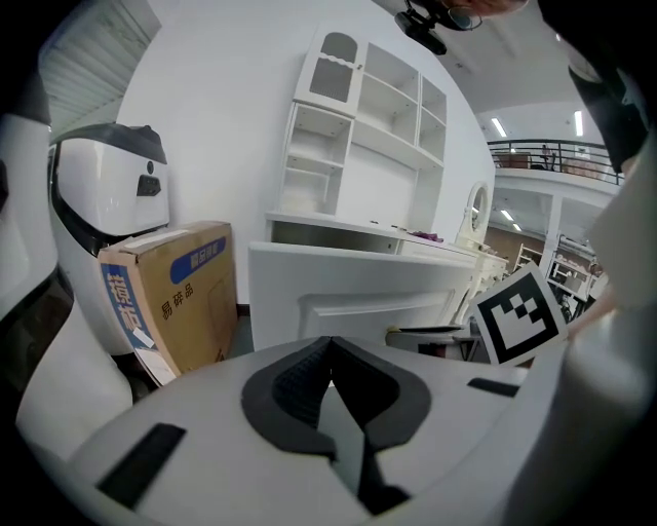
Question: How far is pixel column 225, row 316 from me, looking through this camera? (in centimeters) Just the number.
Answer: 70.0

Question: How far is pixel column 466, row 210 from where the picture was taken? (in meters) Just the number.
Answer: 1.315

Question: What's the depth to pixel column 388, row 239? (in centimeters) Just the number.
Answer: 49.4

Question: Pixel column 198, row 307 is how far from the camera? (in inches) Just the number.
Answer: 17.0

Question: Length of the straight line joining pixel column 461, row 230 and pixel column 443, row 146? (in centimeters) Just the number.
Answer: 102.2

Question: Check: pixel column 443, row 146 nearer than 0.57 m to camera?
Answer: no

